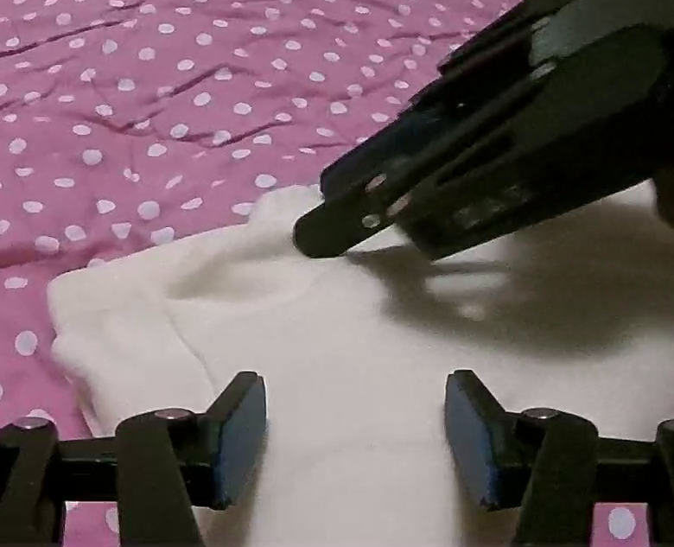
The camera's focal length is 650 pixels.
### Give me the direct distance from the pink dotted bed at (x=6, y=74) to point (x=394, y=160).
About 10.3 inches.

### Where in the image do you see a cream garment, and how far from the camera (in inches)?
(x=439, y=315), 8.2 inches

